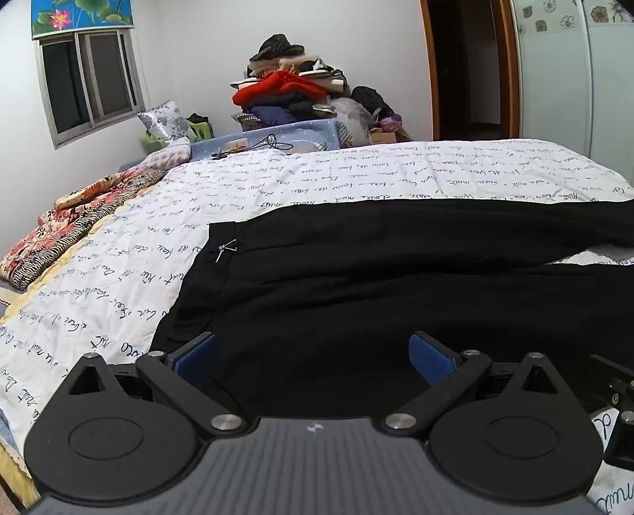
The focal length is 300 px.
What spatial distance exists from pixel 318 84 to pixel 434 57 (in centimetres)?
116.6

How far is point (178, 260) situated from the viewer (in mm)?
402

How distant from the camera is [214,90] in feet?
8.461

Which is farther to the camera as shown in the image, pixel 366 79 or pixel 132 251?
pixel 366 79

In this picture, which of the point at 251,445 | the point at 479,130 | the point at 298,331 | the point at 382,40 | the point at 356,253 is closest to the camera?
the point at 251,445

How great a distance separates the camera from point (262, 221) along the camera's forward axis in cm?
42.7

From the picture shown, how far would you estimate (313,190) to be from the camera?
21.57 inches

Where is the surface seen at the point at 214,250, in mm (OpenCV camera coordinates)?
(-136, -18, 386)

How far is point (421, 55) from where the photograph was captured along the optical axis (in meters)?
2.126

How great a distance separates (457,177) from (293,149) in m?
0.701

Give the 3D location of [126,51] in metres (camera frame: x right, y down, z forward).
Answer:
(-1.845, -2.075, 1.886)

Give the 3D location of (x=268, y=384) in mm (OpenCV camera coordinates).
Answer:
(-36, 92, 211)

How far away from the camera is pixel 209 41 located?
2.258m

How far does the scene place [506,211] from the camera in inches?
13.39

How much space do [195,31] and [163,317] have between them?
3299 millimetres

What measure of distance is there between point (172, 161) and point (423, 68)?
7.649ft

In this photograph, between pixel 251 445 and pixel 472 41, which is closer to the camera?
pixel 251 445

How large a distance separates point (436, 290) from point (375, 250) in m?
0.087

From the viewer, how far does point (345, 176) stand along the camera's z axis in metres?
0.600

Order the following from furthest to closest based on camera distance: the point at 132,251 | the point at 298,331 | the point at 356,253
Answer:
the point at 132,251 → the point at 356,253 → the point at 298,331

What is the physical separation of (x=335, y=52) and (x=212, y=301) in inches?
109.97

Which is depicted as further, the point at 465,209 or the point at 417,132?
the point at 417,132

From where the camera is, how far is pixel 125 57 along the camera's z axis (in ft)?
6.254
